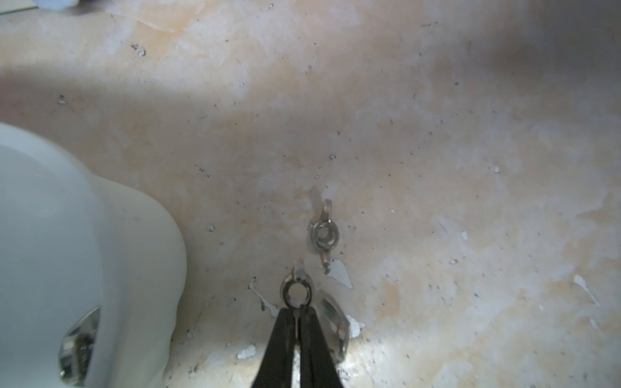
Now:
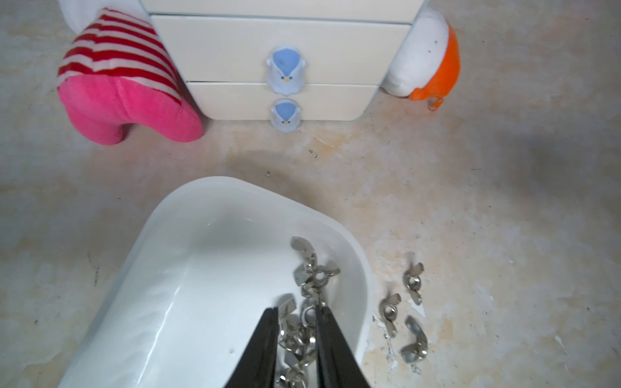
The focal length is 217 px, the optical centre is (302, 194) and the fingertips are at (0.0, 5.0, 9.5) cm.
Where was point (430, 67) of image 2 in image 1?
out of view
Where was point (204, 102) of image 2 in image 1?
out of view
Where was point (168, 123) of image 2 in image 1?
out of view
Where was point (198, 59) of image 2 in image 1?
out of view
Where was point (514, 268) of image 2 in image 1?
[502, 179]
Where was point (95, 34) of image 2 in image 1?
out of view
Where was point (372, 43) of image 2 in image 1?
out of view
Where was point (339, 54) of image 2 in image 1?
out of view
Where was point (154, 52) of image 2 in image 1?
out of view
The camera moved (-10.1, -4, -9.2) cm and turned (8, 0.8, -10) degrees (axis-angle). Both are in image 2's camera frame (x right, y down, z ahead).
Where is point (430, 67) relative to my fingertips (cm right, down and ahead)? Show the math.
In image 1: out of view, so can't triangulate
Depth by eye ≈ 21.2 cm
Right of the camera ≈ 12.5 cm
Down from the camera ≈ -11.6 cm
Offset = (right, down, depth) − fingertips = (12.5, -11.6, 21.2) − (0.0, 5.0, 9.5) = (12.5, -16.6, 11.7) cm
Would closing now pinch that exact spot? no
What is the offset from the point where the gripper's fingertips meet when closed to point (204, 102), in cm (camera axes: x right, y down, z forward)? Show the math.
In image 1: out of view, so can't triangulate
Depth by eye ≈ 20.8 cm
Right of the camera ≈ -9.4 cm
Down from the camera ≈ -8.3 cm
Offset = (right, down, depth) − fingertips = (-9.4, -8.3, 20.8) − (0.0, 5.0, 9.5) = (-9.4, -13.3, 11.3) cm
Would closing now pinch that exact spot? no
